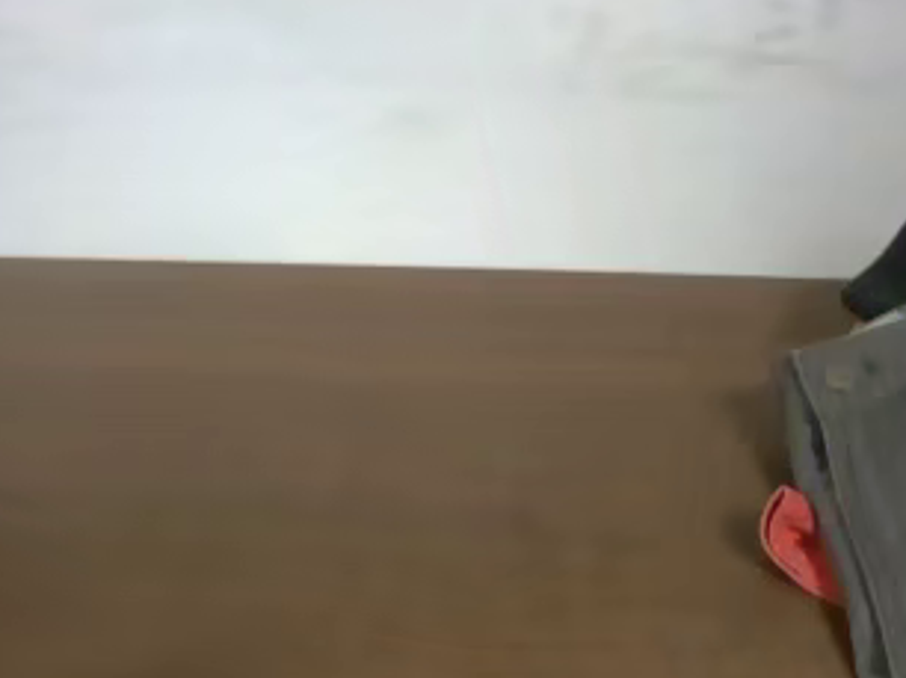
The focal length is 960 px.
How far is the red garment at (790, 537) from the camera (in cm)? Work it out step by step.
Real size ≈ 4.1 cm
Edge pixels: (774, 493), (810, 593)
Size in pixels = √((810 − 774)² + (593 − 493)²) = 106 px
Distance from the camera = focal length × real size ÷ size in pixels = 960 × 4.1 ÷ 106 = 37.1 cm
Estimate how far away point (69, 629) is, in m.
0.351
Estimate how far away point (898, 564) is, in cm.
33.4
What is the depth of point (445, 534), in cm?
39.5
